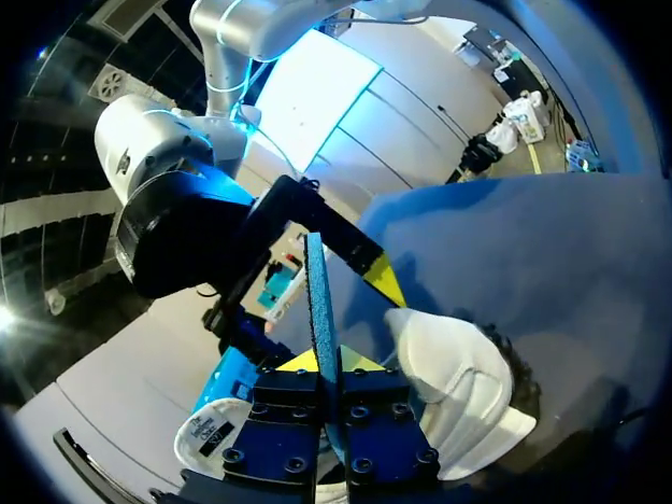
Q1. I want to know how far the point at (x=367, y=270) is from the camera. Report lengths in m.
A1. About 0.130 metres

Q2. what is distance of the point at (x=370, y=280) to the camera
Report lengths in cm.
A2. About 13.0 centimetres

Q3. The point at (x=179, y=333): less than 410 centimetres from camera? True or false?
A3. True

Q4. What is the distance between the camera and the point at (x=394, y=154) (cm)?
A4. About 193.6 centimetres

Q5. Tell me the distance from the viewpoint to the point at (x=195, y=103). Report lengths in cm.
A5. About 297.3 centimetres

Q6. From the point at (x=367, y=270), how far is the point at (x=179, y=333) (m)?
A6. About 2.738 metres

